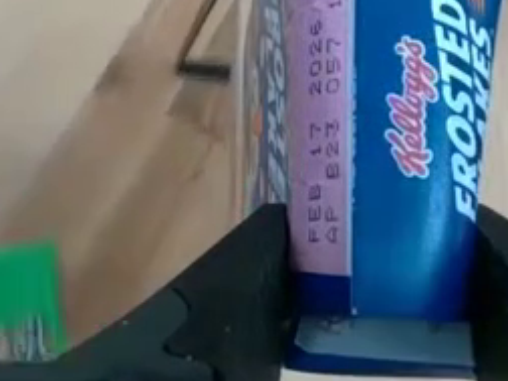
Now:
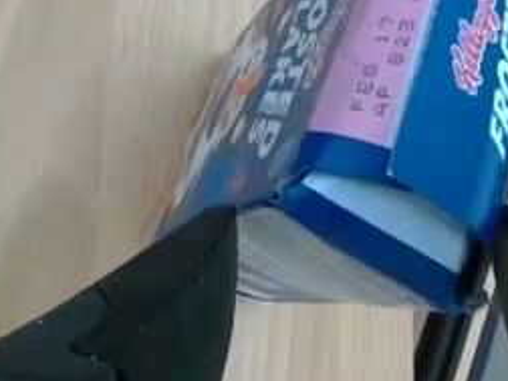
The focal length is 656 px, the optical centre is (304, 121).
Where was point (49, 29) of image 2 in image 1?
hidden
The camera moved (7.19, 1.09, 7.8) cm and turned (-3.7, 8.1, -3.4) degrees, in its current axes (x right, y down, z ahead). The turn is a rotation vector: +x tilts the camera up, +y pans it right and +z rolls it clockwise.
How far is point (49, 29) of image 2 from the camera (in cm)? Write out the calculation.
Match in image 1: hidden, so can't triangulate
Depth by eye ≈ 19.5 cm
